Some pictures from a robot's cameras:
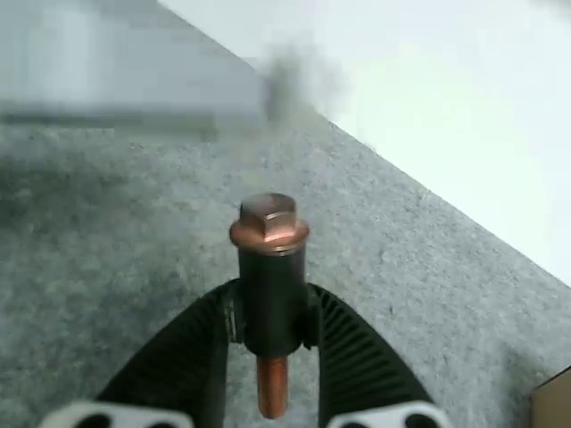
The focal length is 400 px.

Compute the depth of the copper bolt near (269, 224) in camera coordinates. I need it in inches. 4.2in
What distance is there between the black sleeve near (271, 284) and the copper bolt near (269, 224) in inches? 0.7in
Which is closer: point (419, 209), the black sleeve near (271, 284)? The black sleeve near (271, 284)
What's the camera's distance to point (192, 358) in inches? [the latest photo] 3.5in
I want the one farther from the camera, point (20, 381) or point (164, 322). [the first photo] Point (164, 322)
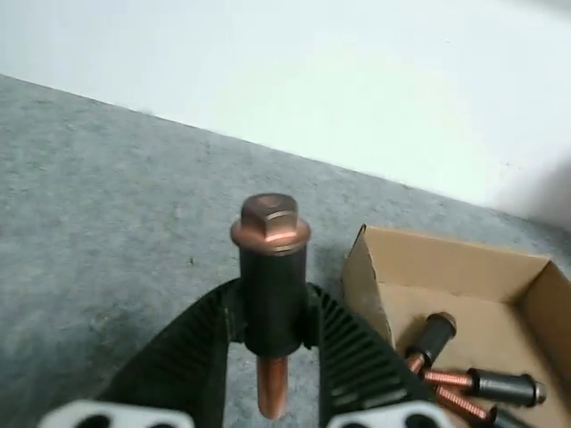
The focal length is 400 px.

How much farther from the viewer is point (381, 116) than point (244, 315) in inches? 11.9in
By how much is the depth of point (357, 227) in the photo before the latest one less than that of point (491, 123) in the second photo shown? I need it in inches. 2.7in
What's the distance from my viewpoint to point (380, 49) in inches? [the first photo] 17.0in
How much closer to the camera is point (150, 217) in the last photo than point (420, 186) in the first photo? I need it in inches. 5.7in
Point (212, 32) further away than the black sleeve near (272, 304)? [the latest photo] Yes
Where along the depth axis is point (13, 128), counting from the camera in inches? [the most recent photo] 14.2in
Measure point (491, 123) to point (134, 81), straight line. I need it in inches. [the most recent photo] 14.8in
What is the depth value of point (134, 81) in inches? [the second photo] 17.0in
